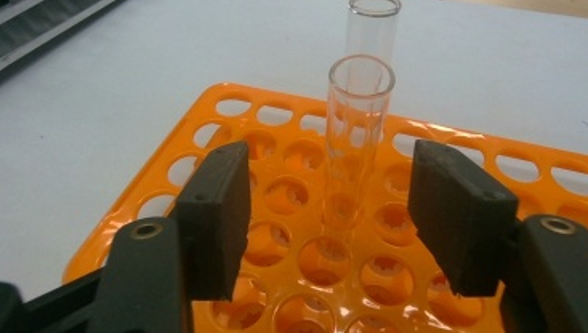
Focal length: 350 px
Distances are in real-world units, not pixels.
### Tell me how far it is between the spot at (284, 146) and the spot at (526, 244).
0.106 m

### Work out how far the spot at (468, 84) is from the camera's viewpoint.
0.257 m

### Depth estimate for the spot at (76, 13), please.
0.312 m

